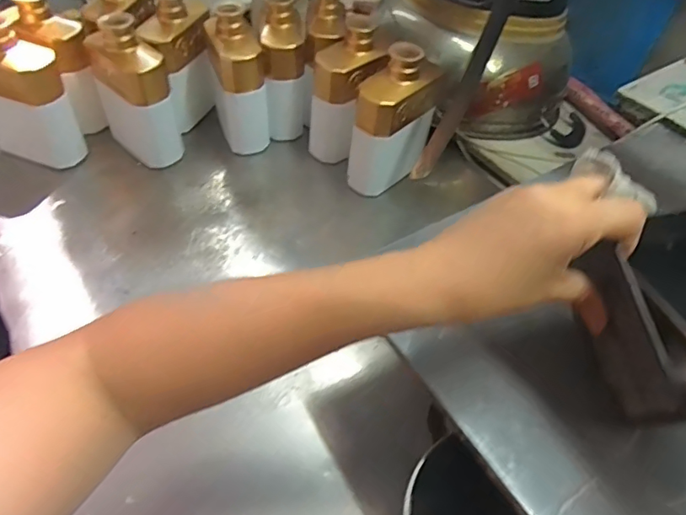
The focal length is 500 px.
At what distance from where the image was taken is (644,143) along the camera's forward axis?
0.52m

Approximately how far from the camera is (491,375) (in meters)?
0.34

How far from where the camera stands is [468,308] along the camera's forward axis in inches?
10.88

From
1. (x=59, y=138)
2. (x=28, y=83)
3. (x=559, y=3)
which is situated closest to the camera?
(x=28, y=83)

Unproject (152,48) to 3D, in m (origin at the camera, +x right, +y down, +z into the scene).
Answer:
(-0.213, -0.234, 0.555)

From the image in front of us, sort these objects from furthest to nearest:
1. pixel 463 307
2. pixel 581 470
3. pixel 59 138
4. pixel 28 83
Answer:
pixel 59 138 > pixel 28 83 > pixel 581 470 > pixel 463 307

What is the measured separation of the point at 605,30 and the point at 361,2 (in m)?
0.42

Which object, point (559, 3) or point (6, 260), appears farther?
point (559, 3)

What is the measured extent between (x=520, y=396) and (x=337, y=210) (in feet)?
1.14

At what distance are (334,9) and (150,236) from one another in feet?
1.17

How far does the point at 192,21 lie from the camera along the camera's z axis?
0.59m

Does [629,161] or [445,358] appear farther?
[629,161]

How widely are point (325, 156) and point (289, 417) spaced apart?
346mm

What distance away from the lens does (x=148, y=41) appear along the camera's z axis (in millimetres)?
554

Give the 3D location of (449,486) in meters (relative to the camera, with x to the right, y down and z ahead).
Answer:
(0.077, 0.166, 0.368)

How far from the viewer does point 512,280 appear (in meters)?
0.27

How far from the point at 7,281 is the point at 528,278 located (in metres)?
0.49

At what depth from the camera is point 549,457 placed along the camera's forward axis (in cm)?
30.8

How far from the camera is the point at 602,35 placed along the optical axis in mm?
789

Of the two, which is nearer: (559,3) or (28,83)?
(28,83)

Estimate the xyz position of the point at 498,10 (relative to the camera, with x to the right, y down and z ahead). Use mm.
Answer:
(144, -229, 466)

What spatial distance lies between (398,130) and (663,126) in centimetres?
27.2

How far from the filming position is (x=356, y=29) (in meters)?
0.57
